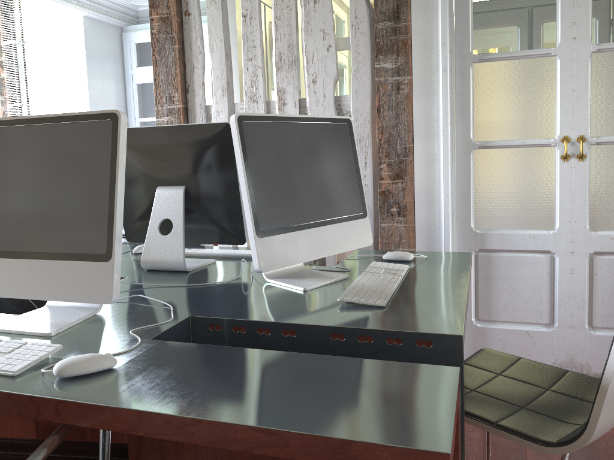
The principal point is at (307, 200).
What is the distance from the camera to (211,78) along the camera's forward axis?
6.45 meters

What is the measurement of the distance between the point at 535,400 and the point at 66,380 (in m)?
1.11

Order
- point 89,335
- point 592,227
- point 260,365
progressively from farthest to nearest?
point 592,227 → point 89,335 → point 260,365

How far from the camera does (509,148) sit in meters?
2.53

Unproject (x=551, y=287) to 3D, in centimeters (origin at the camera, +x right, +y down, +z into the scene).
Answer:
(116, 42, 253)

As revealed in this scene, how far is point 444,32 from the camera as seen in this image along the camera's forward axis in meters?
2.49

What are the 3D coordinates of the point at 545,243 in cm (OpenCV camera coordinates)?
(113, 20, 250)

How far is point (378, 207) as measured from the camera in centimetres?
275

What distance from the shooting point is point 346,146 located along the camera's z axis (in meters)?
1.66

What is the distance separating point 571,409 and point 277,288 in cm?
80

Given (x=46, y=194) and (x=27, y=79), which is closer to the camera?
(x=46, y=194)

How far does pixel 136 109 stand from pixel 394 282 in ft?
19.9

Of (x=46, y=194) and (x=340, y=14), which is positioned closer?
(x=46, y=194)

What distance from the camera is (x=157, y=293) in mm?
1477

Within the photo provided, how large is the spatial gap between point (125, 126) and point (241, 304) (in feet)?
1.70

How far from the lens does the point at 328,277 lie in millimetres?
1561

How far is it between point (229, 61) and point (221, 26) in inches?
7.6

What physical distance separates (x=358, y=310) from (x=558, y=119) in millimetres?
1700

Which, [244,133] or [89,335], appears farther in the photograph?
[244,133]

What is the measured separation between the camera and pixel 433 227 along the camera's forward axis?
2617 millimetres

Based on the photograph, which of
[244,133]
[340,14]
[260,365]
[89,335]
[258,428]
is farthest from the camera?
[340,14]

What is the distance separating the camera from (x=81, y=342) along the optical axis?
110 centimetres

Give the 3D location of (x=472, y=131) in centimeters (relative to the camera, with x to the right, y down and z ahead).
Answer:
(80, -33, 257)
